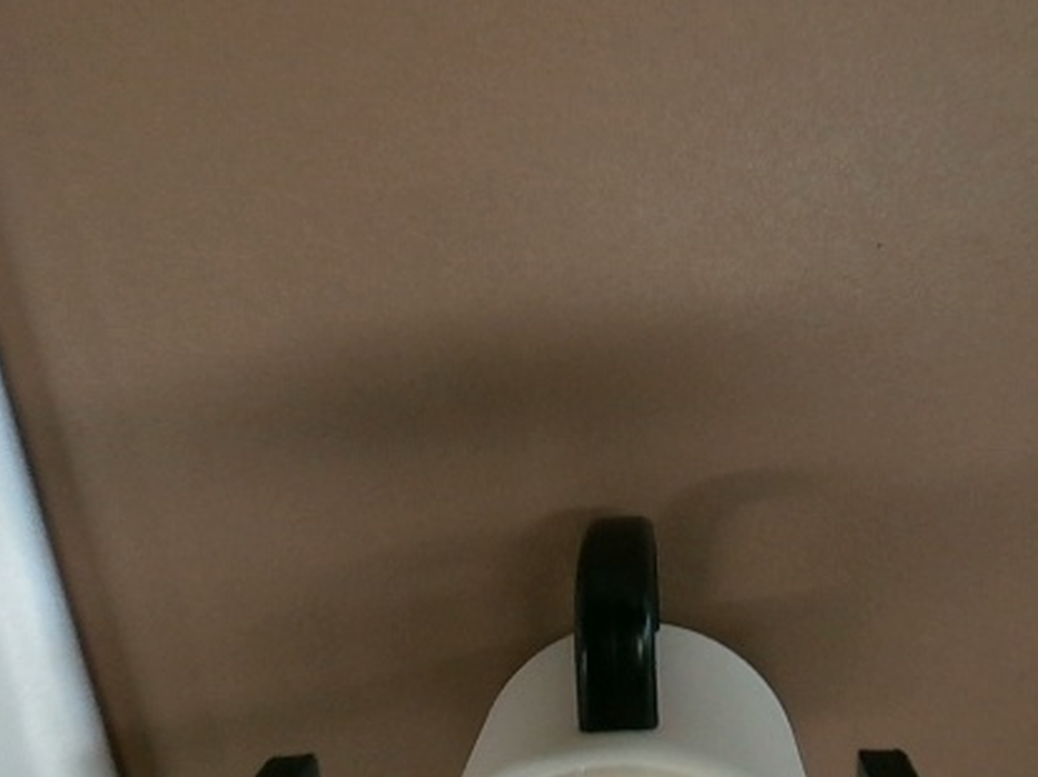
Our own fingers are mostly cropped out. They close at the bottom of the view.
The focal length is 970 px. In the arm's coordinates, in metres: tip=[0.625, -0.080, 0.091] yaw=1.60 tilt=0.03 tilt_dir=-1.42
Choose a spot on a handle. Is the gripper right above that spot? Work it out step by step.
Handle: pixel (615, 575)
Where the gripper would land: (602, 701)
Gap right in the image ≈ 0.003 m
Gap up in the image ≈ 0.024 m
Image right, in the arm's axes = (cos(yaw), sin(yaw)) = (cos(1.60), sin(1.60)) = (-0.029, 1.000)
Image up, in the arm's axes = (-sin(yaw), cos(yaw)) = (-1.000, -0.029)
Move = gap right × image right + gap up × image up = 0.003 × (-0.029, 1.000) + 0.024 × (-1.000, -0.029) = (-0.024, 0.002) m
Goal = tip + move = (0.625, -0.080) + (-0.024, 0.002) = (0.601, -0.078) m
Length of the move = √((-0.024)² + 0.002²) = 0.024 m
Lined up (within 0.02 m)? 0.024 ≥ 0.02, so no
